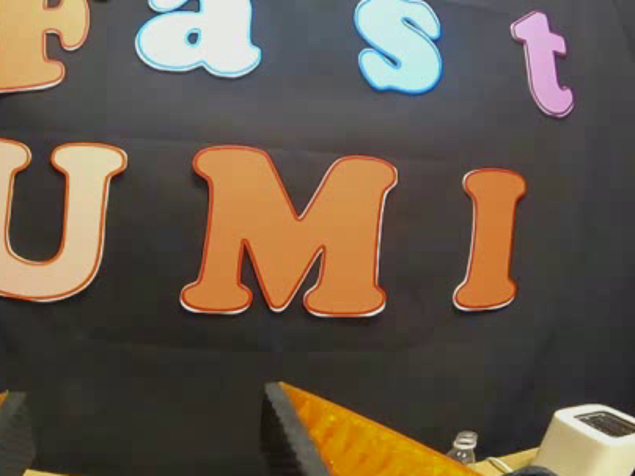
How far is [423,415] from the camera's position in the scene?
3.005ft

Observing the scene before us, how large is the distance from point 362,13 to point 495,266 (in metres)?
0.603

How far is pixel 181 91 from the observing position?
0.793m

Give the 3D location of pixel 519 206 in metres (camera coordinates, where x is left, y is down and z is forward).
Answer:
(-0.421, -0.055, 0.971)

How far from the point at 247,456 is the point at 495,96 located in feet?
2.946

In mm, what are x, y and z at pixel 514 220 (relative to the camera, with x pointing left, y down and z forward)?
(-406, -25, 965)

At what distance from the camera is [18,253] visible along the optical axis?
2.328 feet

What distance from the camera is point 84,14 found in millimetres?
751

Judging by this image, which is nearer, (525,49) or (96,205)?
(96,205)

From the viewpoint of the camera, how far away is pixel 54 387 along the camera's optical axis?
2.377 ft

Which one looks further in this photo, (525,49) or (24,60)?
(525,49)

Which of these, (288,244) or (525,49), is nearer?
(288,244)

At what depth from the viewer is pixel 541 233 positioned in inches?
38.99

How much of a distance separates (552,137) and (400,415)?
0.703 metres

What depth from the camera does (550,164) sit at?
3.298ft

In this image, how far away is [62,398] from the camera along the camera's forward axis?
728 mm

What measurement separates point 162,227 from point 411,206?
1.424 feet

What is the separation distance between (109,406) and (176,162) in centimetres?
48.1

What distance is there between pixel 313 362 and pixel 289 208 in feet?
0.981

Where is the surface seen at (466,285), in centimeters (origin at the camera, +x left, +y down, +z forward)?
(-28.7, 10.5, 92.6)

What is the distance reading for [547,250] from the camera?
0.996 meters
